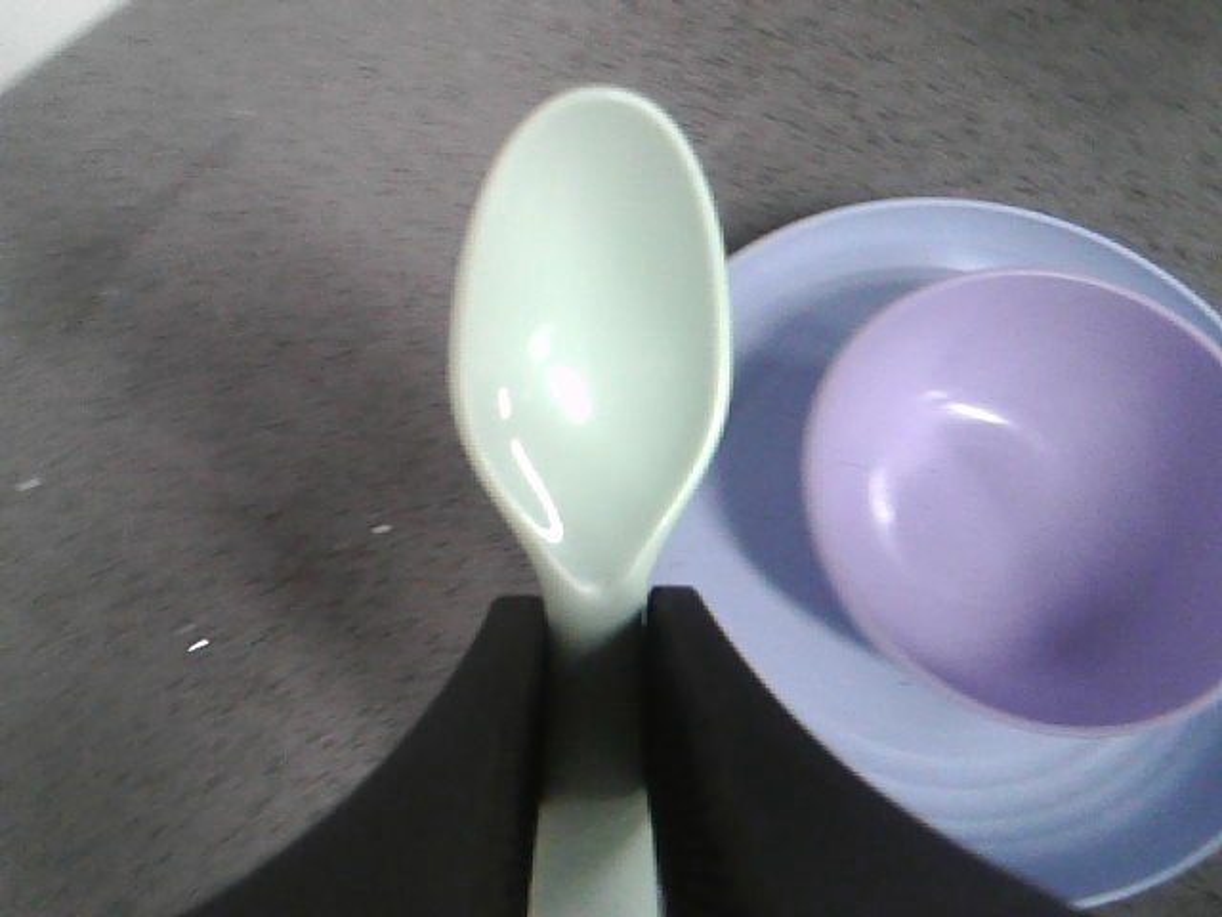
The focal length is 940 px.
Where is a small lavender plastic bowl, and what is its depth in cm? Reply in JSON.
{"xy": [1012, 469], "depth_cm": 31.4}
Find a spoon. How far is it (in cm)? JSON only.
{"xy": [592, 300], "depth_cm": 13.3}
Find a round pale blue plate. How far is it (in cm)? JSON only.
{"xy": [1096, 820], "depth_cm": 27.2}
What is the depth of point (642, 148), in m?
0.136
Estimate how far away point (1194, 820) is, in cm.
26.5
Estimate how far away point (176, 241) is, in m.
0.378
